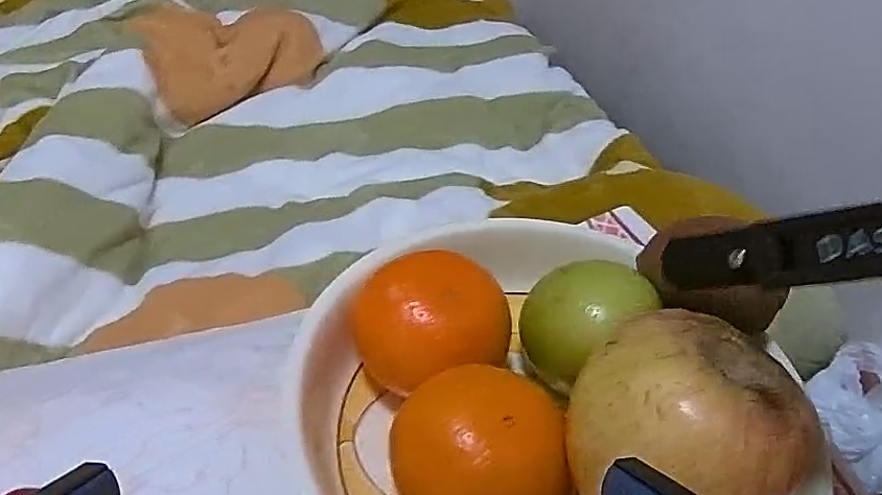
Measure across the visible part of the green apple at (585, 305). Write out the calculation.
Physical size ≈ 5.1 cm
Endpoints: (528, 361), (627, 266)
Size in the image = √((627 − 528)² + (361 − 266)²) = 137 px
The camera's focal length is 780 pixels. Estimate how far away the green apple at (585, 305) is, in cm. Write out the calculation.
Depth = focal length × physical size / size in the image = 780 × 5.1 / 137 = 29.0 cm
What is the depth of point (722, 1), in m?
0.801
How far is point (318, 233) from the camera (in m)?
0.602
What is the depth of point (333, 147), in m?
0.747
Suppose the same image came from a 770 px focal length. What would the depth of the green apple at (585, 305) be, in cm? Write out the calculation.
Depth = focal length × physical size / size in the image = 770 × 5.1 / 137 = 28.7 cm
